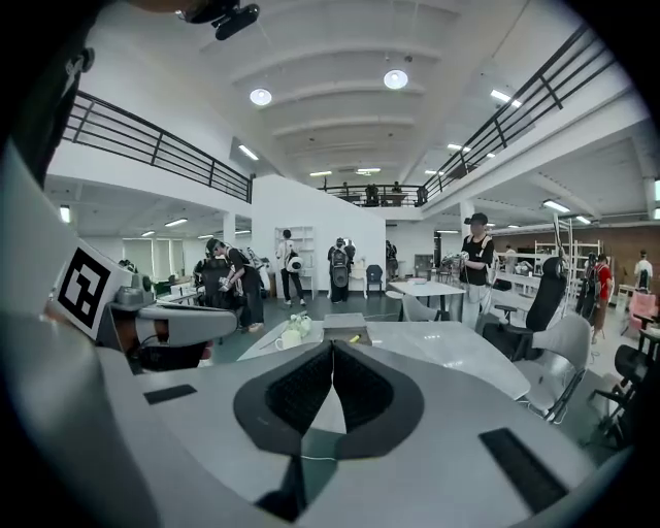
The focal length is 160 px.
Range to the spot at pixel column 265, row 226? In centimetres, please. I'd estimate 434.6 centimetres.
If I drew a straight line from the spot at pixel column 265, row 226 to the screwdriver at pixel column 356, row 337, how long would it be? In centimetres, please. I'd say 444.6 centimetres.
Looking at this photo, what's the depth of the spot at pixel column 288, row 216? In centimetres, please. Approximately 425.7 centimetres.
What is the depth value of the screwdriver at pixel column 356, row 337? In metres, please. Approximately 0.742 metres.
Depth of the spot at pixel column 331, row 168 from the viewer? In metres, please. Roughly 7.861 metres.
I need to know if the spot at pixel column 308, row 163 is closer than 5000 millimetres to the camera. No
